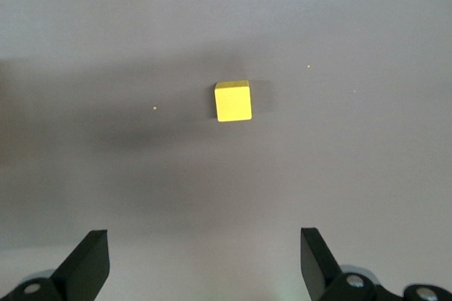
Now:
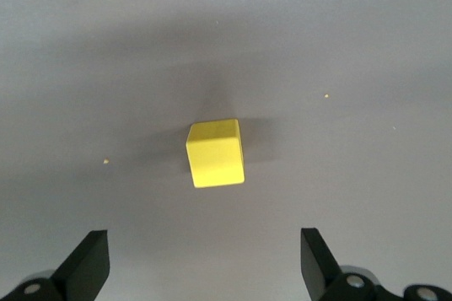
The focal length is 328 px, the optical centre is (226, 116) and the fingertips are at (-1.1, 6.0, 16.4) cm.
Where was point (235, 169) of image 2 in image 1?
[246, 108]
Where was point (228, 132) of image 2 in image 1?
[242, 84]
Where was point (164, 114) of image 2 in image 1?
[198, 74]
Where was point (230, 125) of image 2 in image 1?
[243, 82]
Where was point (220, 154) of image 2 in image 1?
[236, 97]
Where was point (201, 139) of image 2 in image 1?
[225, 87]
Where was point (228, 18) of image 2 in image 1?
[245, 11]
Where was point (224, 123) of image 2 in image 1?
[239, 81]
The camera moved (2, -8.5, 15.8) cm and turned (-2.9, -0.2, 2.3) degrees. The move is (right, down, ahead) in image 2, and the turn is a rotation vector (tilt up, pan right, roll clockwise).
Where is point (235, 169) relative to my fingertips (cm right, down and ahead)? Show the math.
Match in image 1: (246, 108)
Lens distortion: small
Without the rotation = (246, 108) rotated by (2.9, 0.2, -2.3) degrees = (247, 91)
Disparity in y = 91 - 169 = -78 px
Pixels from centre = 91 - 116 = -25 px
Depth = (focal length × move down - pixels from centre × move ahead) / disparity = (328 × (-8.5) - (-25) × 15.8) / (-78) = (-2788 - (-395)) / (-78) = -2393 / (-78) = 30.7 cm
Right of the camera = (x - centre x) × depth / focal length = (235 - 226) × 30.7 / 328 = 0.8 cm
Down from the camera = (y - centre y) × depth / focal length = (169 - 116) × 30.7 / 328 = 5.0 cm
From the fingertips = (right, down, depth) - fingertips = (0.8, 5.0, 30.7) - (-1.1, 6.0, 16.4) = (1.9, -1.0, 14.3) cm
Between the fingers? no
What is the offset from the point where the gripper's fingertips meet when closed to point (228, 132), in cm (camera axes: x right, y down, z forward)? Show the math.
Match in image 1: (242, 84)
Lens distortion: small
Without the rotation = (242, 84) rotated by (2.9, 0.2, -2.3) degrees = (242, 66)
Disparity in y = 66 - 132 = -66 px
Pixels from centre = 66 - 116 = -50 px
Depth = (focal length × move down - pixels from centre × move ahead) / disparity = (328 × (-8.5) - (-50) × 15.8) / (-66) = (-2788 - (-790)) / (-66) = -1998 / (-66) = 30.3 cm
Right of the camera = (x - centre x) × depth / focal length = (228 - 226) × 30.3 / 328 = 0.2 cm
Down from the camera = (y - centre y) × depth / focal length = (132 - 116) × 30.3 / 328 = 1.5 cm
From the fingertips = (right, down, depth) - fingertips = (0.2, 1.5, 30.3) - (-1.1, 6.0, 16.4) = (1.3, -4.5, 13.9) cm
Between the fingers? no
